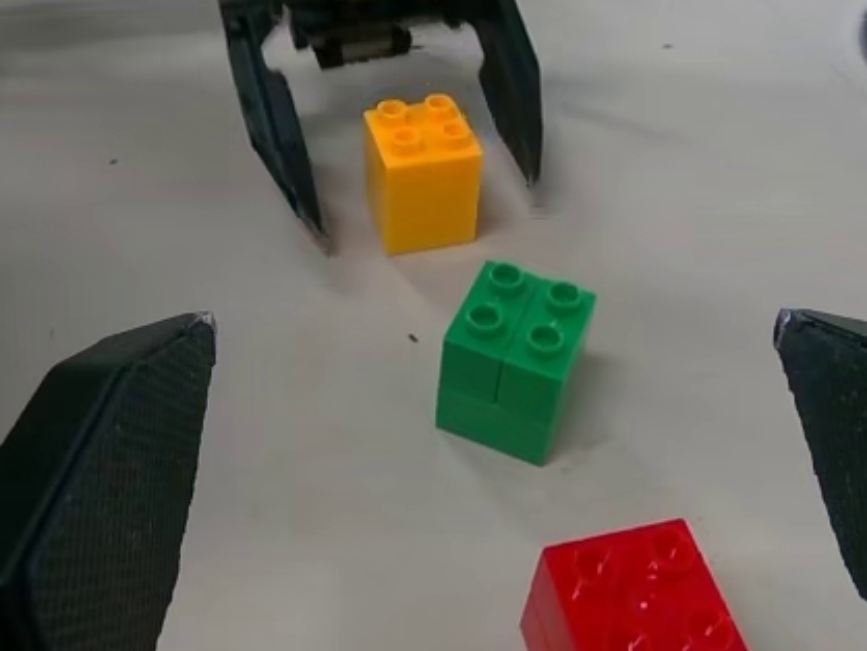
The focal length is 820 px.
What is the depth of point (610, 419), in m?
0.224
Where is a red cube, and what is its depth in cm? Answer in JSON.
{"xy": [637, 627], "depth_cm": 15.2}
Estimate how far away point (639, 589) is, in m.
0.157
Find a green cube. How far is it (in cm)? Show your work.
Location: (513, 361)
Edges: (483, 445), (533, 274)
Size in pixels = √((533 - 483)² + (445 - 274)²) = 178 px
Physical size ≈ 4.6 cm
Depth = focal length · physical size / size in pixels = 820 · 4.6 / 178 = 21.2 cm
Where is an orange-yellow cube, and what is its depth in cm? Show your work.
Location: (424, 175)
Edges: (415, 102), (435, 248)
Size in pixels = √((435 - 415)² + (248 - 102)²) = 147 px
Physical size ≈ 4.7 cm
Depth = focal length · physical size / size in pixels = 820 · 4.7 / 147 = 26.2 cm
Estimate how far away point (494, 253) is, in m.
0.267
